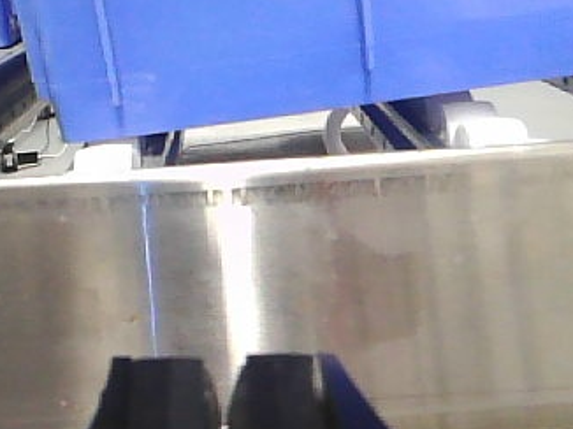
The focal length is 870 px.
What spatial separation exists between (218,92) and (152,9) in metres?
0.038

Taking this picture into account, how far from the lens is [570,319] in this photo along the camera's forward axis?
230 millimetres

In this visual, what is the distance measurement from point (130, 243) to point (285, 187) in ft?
0.147

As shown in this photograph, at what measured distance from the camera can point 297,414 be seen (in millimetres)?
105

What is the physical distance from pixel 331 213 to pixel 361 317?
28mm

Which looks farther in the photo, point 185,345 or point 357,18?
point 357,18

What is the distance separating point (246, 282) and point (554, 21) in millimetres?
171

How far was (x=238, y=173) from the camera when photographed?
24.0 cm

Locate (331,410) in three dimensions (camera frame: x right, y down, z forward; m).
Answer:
(0.005, 0.023, 0.105)

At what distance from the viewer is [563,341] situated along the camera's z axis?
23.1cm

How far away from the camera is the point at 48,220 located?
22.1 cm

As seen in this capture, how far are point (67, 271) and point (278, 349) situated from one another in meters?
0.057

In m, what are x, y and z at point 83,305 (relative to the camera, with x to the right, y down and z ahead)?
(-0.052, 0.023, 0.221)

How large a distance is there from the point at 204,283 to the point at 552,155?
97 mm

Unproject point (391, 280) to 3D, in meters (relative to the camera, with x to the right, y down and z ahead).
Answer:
(0.027, 0.017, 0.228)

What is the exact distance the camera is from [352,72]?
1.055 feet

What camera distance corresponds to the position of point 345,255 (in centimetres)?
23.0

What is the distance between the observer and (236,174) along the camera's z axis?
24.0cm

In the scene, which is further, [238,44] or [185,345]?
[238,44]

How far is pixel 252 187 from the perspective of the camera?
0.780 ft

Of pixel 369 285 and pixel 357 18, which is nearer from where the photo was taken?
pixel 369 285
